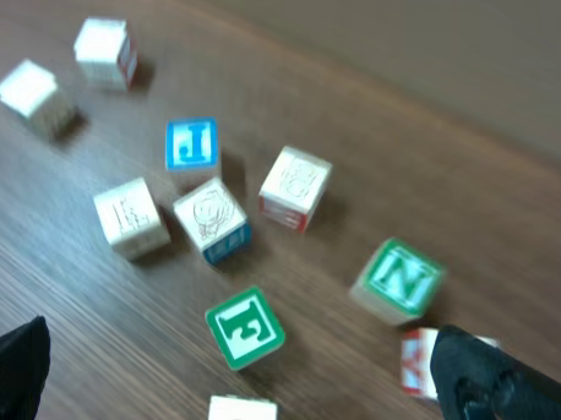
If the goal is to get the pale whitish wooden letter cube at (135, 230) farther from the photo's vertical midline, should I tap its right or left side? right
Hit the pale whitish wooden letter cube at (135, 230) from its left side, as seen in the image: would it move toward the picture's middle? yes
